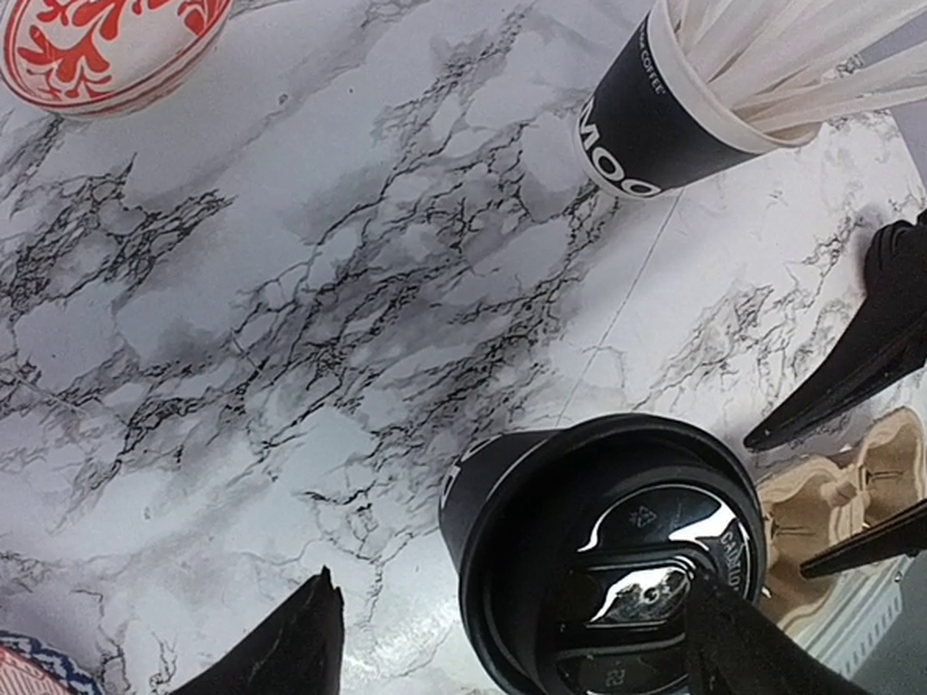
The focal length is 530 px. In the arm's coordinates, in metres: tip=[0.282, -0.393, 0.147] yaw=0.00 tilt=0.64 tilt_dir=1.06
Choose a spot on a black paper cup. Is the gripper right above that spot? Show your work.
Black paper cup: pixel (652, 133)
Spot straight below the gripper: (478, 568)
Error right in the image ≈ 0.088 m
Error up in the image ≈ 0.147 m
Image right, in the arm's axes = (cos(yaw), sin(yaw)) = (cos(0.00), sin(0.00)) = (1.000, 0.000)
Image up, in the arm's axes = (-sin(yaw), cos(yaw)) = (0.000, 1.000)
Move = error right × image right + error up × image up = 0.088 × (1.000, 0.000) + 0.147 × (0.000, 1.000) = (0.088, 0.147) m
Goal = tip + move = (0.282, -0.393) + (0.088, 0.147) = (0.370, -0.246) m
Length of the move = √(0.088² + 0.147²) = 0.171 m
Lined up (within 0.02 m)? 0.171 ≥ 0.02, so no
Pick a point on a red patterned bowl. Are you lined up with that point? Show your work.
Red patterned bowl: pixel (109, 25)
Spot straight below the gripper: (478, 568)
Error right in the image ≈ -0.164 m
Error up in the image ≈ 0.216 m
Image right, in the arm's axes = (cos(yaw), sin(yaw)) = (cos(0.00), sin(0.00)) = (1.000, 0.000)
Image up, in the arm's axes = (-sin(yaw), cos(yaw)) = (0.000, 1.000)
Move = error right × image right + error up × image up = -0.164 × (1.000, 0.000) + 0.216 × (0.000, 1.000) = (-0.164, 0.216) m
Goal = tip + move = (0.282, -0.393) + (-0.164, 0.216) = (0.118, -0.177) m
Length of the move = √((-0.164)² + 0.216²) = 0.271 m
Lined up (within 0.02 m)? 0.271 ≥ 0.02, so no
